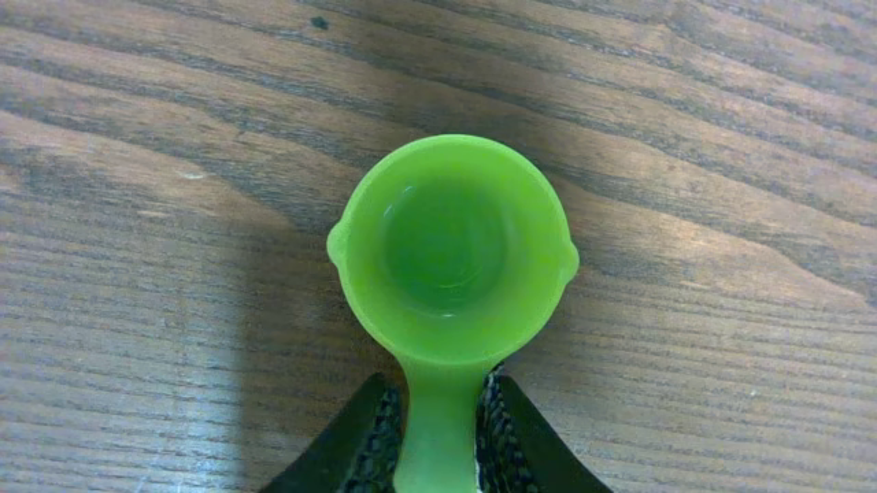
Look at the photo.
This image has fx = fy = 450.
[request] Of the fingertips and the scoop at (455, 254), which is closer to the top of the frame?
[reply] the scoop at (455, 254)
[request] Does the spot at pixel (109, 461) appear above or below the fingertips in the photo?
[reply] below
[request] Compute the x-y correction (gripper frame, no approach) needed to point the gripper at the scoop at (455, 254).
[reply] 0.2 in to the right; 1.1 in up
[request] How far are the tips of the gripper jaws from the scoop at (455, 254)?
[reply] ~1.3 in
